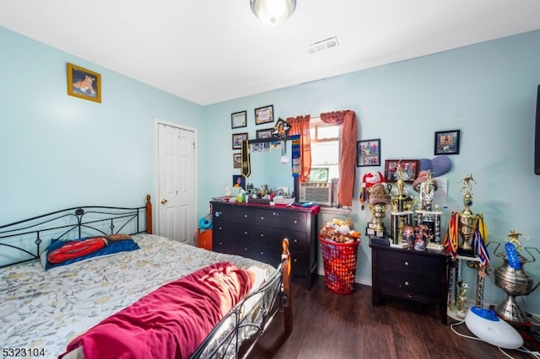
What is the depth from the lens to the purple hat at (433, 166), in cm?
219.3
